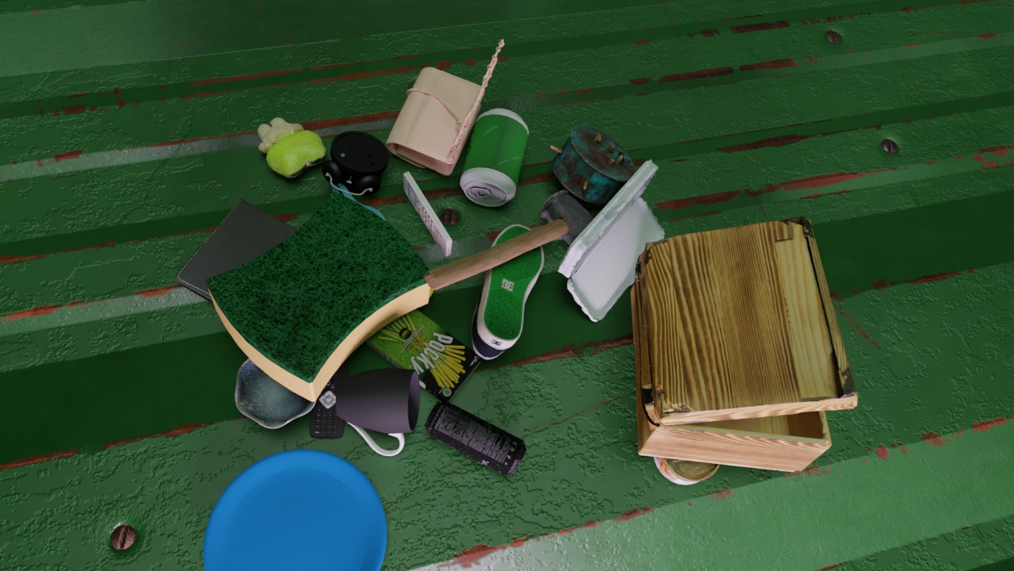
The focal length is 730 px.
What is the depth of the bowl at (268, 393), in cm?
98.1
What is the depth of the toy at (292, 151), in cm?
113.9
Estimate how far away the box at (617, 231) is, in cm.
108.2
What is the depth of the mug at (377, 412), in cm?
97.9
